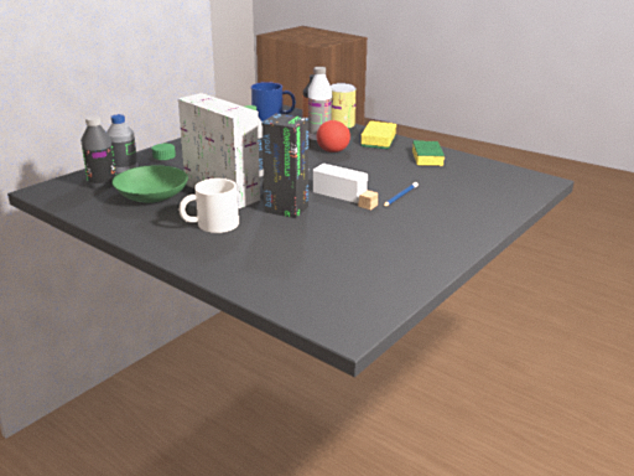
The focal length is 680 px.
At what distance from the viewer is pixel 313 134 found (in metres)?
1.80

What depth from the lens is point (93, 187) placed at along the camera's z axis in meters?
1.51

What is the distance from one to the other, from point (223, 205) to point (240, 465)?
957mm

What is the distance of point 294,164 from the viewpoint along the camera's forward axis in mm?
1336

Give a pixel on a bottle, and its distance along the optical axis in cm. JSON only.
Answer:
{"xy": [318, 102], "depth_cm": 176.0}

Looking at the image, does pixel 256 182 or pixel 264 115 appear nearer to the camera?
pixel 256 182

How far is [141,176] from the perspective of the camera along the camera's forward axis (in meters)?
1.52

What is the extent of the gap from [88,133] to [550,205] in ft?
3.31

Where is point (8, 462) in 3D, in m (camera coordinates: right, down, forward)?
(-0.865, 0.630, 1.973)

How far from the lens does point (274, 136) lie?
4.354ft

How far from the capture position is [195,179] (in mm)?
1502

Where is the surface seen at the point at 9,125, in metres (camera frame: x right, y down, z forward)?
(-0.777, -0.284, 1.773)

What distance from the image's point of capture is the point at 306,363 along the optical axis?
2361 millimetres

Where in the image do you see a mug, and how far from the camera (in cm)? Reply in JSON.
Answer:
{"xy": [214, 207], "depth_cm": 130.9}

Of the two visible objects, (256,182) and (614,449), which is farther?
(614,449)

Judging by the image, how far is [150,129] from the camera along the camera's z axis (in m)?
2.12

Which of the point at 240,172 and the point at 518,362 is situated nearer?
the point at 240,172

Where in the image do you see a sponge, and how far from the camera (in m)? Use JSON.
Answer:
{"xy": [427, 153], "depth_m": 1.652}

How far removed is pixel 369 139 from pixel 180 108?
0.52m

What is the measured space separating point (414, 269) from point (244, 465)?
102.1 centimetres
